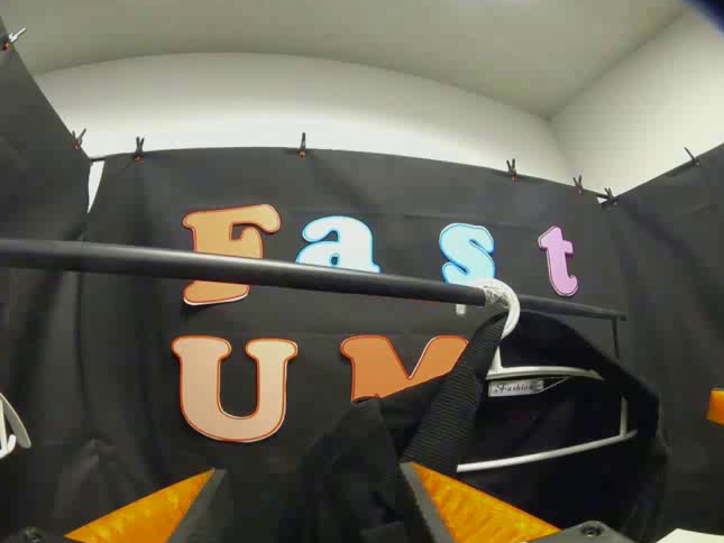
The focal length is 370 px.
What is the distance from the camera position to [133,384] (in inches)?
29.63

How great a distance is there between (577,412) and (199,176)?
3.847ft

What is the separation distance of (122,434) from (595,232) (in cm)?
163.7

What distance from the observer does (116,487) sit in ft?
1.946

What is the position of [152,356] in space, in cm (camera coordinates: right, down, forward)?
(-54.4, 24.3, 79.5)

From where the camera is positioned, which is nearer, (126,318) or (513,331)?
(513,331)

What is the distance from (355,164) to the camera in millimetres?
1203

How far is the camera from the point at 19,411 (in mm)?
436

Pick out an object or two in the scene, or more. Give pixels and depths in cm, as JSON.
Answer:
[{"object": "black rail", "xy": [225, 264], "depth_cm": 20.0}, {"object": "black garment", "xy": [359, 527], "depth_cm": 22.6}]

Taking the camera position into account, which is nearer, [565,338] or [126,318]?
[565,338]

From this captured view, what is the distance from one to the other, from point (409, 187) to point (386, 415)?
1021 mm

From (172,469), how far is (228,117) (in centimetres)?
195.8

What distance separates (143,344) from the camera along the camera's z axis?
0.801m

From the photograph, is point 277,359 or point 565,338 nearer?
point 565,338

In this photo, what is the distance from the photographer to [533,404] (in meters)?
0.304

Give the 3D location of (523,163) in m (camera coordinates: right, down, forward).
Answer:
(1.222, -0.935, 2.397)

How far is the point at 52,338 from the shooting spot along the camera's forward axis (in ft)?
2.006

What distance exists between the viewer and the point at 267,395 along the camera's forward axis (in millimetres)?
792
